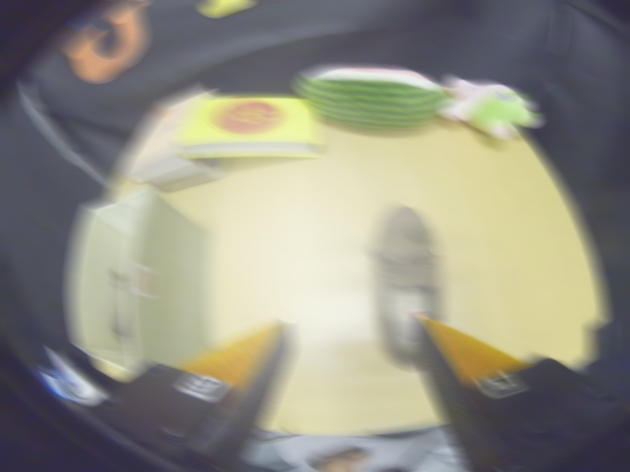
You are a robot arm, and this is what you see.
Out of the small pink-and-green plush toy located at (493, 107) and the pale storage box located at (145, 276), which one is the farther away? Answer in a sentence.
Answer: The farther one is the small pink-and-green plush toy.
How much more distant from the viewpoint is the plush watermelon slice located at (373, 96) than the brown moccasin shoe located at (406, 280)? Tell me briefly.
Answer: Roughly 126 mm farther from the camera.
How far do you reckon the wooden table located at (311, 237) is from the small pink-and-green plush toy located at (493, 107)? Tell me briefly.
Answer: Roughly 449 mm.
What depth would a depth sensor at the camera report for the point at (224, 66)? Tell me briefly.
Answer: About 519 mm from the camera.
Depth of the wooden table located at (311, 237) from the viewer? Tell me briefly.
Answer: Estimated at 394 mm.
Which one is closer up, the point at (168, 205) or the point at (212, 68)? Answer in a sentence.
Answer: That would be the point at (168, 205).
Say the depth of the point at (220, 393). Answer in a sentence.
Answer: It's about 69 mm away.
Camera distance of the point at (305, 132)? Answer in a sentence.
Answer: Its depth is about 461 mm.
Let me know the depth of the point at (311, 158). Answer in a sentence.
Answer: It's roughly 477 mm from the lens.
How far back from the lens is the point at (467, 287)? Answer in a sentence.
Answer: The camera is 299 mm from the point at (467, 287).
